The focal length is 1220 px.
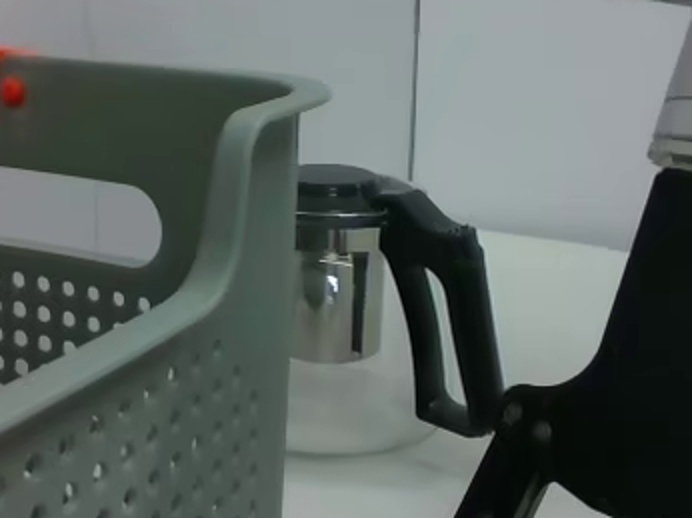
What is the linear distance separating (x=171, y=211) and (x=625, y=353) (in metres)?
0.136

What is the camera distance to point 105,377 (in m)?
0.221

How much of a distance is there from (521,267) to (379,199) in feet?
1.119

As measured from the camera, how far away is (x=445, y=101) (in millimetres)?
924

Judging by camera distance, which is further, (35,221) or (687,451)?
(35,221)

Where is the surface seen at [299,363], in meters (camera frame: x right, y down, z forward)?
(-0.021, 0.047, 0.549)

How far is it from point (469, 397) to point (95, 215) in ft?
0.728

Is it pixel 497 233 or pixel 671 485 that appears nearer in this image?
pixel 671 485

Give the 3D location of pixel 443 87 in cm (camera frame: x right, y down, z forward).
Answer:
(7.3, -12.9, 92.2)

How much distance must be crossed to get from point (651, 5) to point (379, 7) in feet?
0.606

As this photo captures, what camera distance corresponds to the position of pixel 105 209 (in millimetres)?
629

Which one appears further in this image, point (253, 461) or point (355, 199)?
point (355, 199)

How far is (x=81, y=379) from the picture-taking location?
0.212 m

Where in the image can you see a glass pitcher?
(359, 309)

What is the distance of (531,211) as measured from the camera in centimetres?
92.4

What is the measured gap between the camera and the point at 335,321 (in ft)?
1.773

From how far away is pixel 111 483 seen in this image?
0.790 ft

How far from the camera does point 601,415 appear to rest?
34.4 cm
